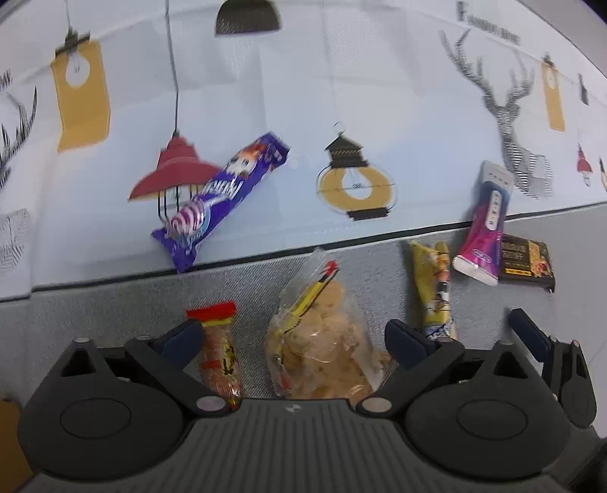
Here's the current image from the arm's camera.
The distance between the camera and the spot at (157, 261) comes out to 7 inches.
Measured from the camera, the spot at (57, 193) is 7 inches away.
The depth of the spot at (168, 112) is 8 inches.
Along the camera's viewing axis, the spot at (454, 279) is 7 inches out.
Ranking the spot at (475, 51) and the spot at (91, 247) by depth, the farther comes out as the spot at (475, 51).
